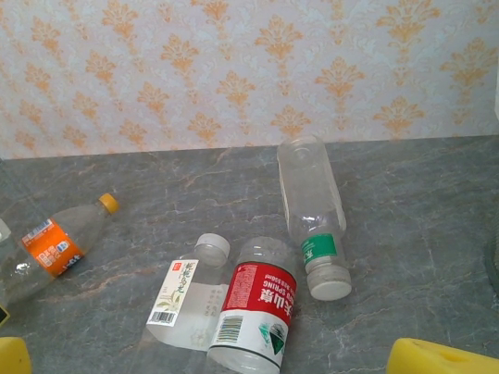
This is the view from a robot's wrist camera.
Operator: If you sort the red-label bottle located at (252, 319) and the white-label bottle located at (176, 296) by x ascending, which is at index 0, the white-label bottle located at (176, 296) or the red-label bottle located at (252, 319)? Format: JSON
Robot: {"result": "the white-label bottle"}
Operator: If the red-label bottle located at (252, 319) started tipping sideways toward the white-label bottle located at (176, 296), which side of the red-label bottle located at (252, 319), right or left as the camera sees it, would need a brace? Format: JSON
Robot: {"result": "left"}
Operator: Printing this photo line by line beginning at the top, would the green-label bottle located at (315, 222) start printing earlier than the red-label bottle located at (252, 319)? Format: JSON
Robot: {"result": "yes"}
